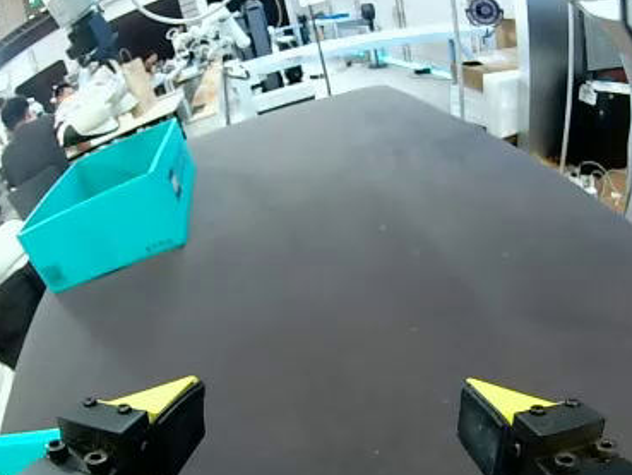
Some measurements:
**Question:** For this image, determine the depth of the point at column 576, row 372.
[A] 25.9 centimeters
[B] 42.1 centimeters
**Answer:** [A]

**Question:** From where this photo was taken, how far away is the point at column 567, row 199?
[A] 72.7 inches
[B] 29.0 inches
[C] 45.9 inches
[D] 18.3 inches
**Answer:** [D]

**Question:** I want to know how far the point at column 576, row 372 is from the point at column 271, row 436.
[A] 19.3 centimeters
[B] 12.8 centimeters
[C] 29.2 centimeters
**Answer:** [C]

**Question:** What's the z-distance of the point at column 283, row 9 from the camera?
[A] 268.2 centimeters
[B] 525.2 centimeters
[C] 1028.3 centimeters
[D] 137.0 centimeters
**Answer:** [B]

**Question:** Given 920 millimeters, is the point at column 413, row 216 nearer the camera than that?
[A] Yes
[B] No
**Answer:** [A]

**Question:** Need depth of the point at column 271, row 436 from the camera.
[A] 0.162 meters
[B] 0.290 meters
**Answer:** [B]

